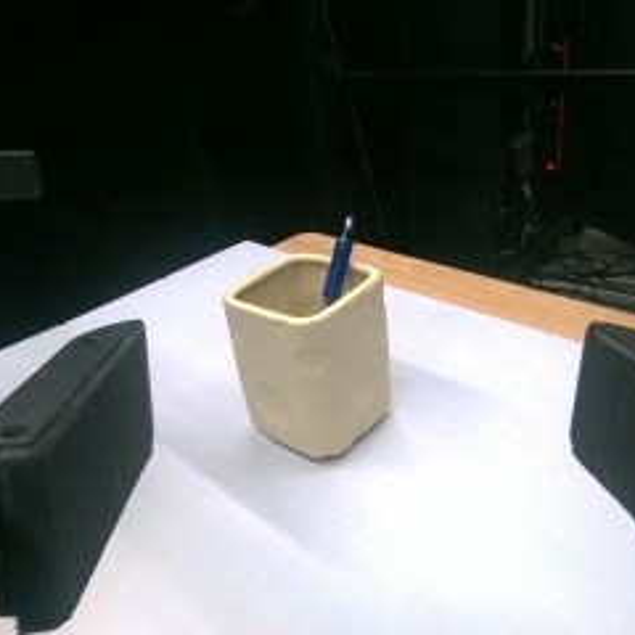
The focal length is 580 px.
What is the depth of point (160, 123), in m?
1.193
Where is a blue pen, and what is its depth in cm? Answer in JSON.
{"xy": [334, 265], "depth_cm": 37.0}
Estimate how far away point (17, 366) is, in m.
0.529
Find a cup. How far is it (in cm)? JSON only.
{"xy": [308, 345], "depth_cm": 32.3}
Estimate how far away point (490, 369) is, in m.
0.438
